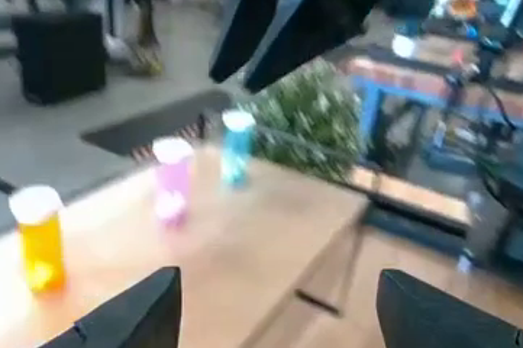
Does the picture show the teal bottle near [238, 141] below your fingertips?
no
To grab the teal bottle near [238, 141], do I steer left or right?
left
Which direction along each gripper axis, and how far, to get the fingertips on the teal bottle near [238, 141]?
left: 1.9 centimetres / down: 3.2 centimetres / forward: 32.6 centimetres
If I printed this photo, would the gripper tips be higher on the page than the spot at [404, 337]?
yes
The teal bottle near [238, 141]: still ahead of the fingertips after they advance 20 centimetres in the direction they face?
yes
